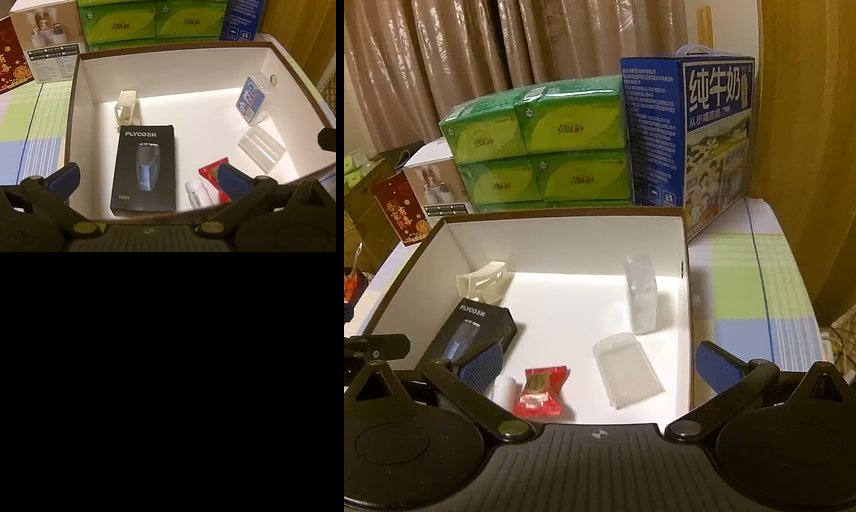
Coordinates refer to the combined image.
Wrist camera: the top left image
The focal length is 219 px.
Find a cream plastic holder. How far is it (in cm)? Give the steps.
Pixel: (126, 109)
Endpoints: (114, 110), (134, 107)
Apparent size = √((134 - 114)² + (110 - 107)²) = 20 px
Actual size ≈ 3.0 cm
Distance = focal length × actual size / apparent size = 219 × 3.0 / 20 = 32.9 cm
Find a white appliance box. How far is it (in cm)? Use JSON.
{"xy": [49, 37], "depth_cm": 36.6}
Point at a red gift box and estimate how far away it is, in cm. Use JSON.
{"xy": [0, 60], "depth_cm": 37.0}
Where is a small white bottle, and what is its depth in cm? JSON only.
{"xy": [197, 194], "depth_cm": 29.4}
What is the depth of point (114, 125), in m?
0.381
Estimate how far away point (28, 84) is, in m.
0.456
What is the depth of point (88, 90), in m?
0.373
